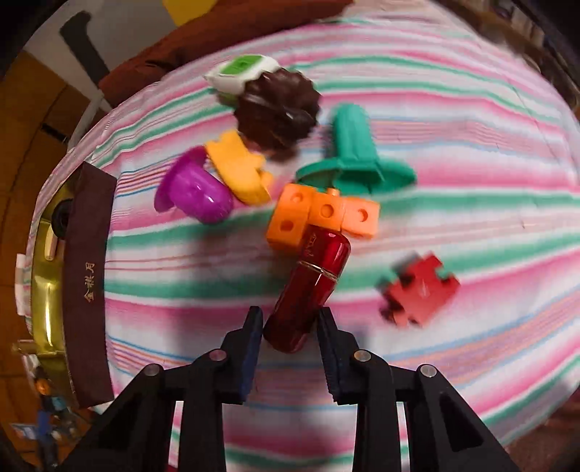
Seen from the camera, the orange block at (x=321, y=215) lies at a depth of 11.4cm.
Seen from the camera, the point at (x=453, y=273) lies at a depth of 11.1cm.
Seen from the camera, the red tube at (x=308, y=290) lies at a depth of 10.4cm.
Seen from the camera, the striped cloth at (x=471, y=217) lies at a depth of 11.4cm.
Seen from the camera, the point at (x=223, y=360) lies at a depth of 6.9cm.
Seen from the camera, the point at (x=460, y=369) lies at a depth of 9.5cm.
